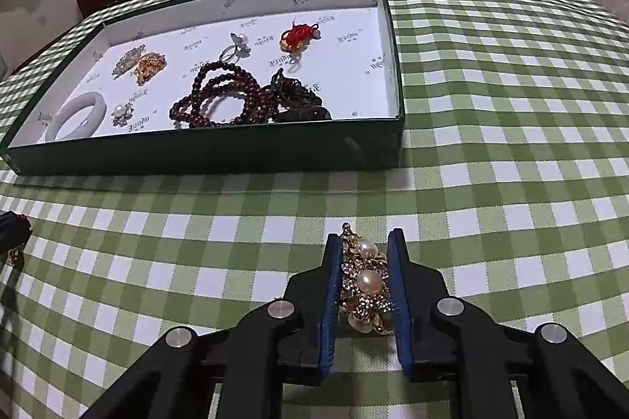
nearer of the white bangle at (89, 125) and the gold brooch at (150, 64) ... the white bangle
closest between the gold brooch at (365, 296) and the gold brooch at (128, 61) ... the gold brooch at (365, 296)
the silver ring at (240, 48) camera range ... 27 cm
